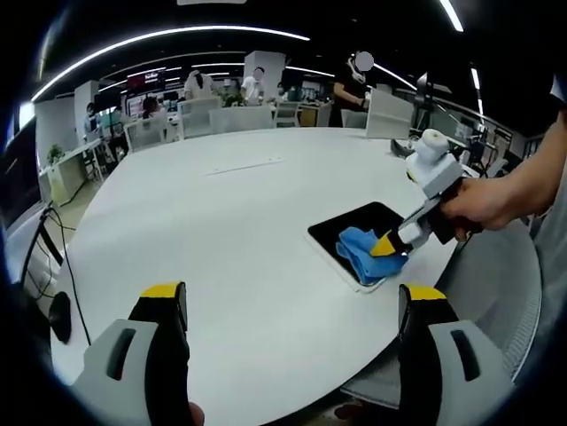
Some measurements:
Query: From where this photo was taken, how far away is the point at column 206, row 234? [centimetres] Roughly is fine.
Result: 34 cm.
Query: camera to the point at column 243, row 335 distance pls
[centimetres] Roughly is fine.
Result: 19 cm.
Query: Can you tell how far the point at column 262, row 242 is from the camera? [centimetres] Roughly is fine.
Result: 33 cm.
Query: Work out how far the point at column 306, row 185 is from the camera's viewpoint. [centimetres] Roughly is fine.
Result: 53 cm.
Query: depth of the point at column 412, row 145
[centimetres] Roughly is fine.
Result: 109 cm.
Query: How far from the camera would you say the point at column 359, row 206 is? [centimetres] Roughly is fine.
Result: 45 cm.
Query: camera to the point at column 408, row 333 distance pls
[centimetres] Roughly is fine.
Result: 6 cm.
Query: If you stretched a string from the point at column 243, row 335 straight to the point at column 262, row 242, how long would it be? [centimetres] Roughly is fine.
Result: 17 cm.
